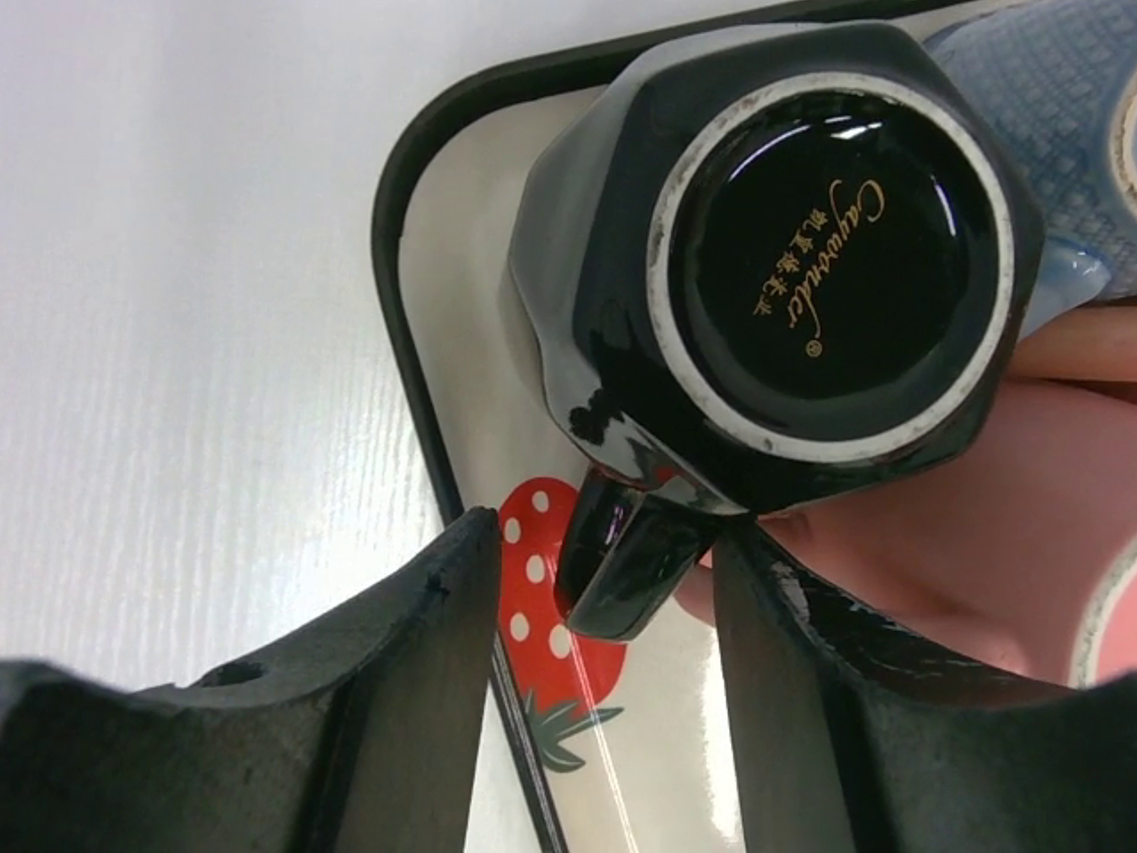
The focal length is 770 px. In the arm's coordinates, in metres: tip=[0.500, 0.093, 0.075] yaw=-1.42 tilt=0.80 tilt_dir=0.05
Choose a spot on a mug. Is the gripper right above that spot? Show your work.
Mug: pixel (776, 248)
Where the gripper would land: (603, 523)
Gap right in the image ≈ 0.014 m
Gap up in the image ≈ 0.044 m
Image right, in the arm's axes = (cos(yaw), sin(yaw)) = (cos(-1.42), sin(-1.42)) = (0.150, -0.989)
Image up, in the arm's axes = (-sin(yaw), cos(yaw)) = (0.989, 0.150)
Move = gap right * image right + gap up * image up = 0.014 * (0.150, -0.989) + 0.044 * (0.989, 0.150) = (0.046, -0.007) m
Goal = tip + move = (0.500, 0.093) + (0.046, -0.007) = (0.546, 0.086) m
Length of the move = sqrt(0.046^2 + (-0.007)^2) = 0.047 m
Lined up (within 0.02 m)? 0.047 >= 0.02, so no
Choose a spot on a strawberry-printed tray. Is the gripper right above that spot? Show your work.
Strawberry-printed tray: pixel (614, 709)
Where the gripper would land: (603, 523)
Gap right in the image ≈ 0.008 m
Gap up in the image ≈ -0.065 m
Image right, in the arm's axes = (cos(yaw), sin(yaw)) = (cos(-1.42), sin(-1.42)) = (0.150, -0.989)
Image up, in the arm's axes = (-sin(yaw), cos(yaw)) = (0.989, 0.150)
Move = gap right * image right + gap up * image up = 0.008 * (0.150, -0.989) + (-0.065) * (0.989, 0.150) = (-0.063, -0.018) m
Goal = tip + move = (0.500, 0.093) + (-0.063, -0.018) = (0.437, 0.075) m
Length of the move = sqrt((-0.063)^2 + (-0.018)^2) = 0.066 m
Lined up (within 0.02 m)? 0.066 >= 0.02, so no
